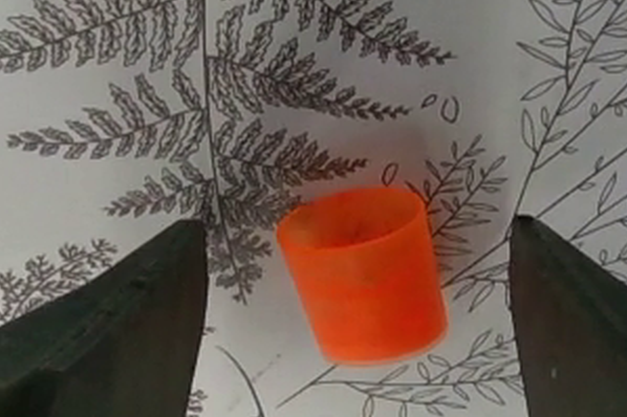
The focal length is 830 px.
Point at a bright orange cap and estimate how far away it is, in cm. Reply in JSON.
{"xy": [357, 246], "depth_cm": 14.1}
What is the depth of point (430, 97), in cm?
14.4
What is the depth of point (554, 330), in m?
0.112
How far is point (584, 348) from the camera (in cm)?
9.7
